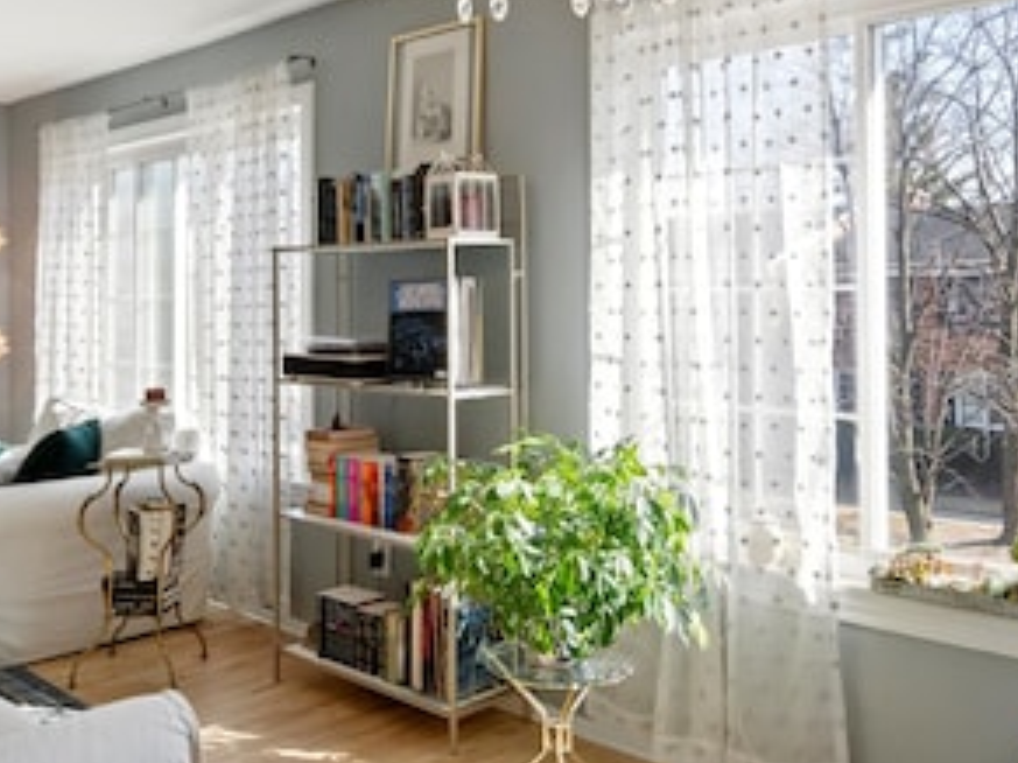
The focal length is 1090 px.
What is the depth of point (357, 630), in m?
3.672
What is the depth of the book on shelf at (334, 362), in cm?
369.5
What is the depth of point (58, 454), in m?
4.480
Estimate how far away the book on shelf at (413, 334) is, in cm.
357.4
